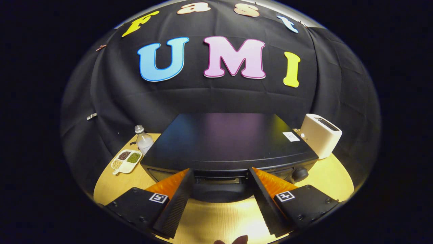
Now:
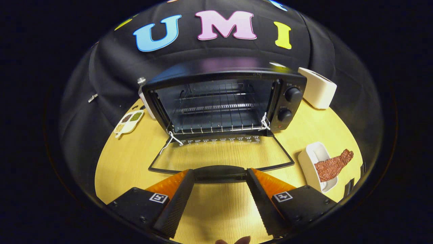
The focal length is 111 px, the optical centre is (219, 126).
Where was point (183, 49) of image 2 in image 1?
[187, 86]
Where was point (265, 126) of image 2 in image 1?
hidden
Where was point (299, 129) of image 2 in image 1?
hidden
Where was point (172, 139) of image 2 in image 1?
hidden
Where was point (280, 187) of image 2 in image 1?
on the gripper
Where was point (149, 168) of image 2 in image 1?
hidden
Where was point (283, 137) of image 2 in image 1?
hidden
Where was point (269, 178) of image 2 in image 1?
on the gripper
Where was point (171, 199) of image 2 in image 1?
on the gripper
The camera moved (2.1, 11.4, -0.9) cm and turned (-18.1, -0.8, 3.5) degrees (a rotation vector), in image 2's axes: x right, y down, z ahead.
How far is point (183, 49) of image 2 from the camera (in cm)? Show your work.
In image 1: (187, 86)
Lens distortion: too large to triangulate
Depth by eye ≈ 46.7 cm
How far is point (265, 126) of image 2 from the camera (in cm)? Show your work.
In image 1: hidden, so can't triangulate
Depth by eye ≈ 25.8 cm
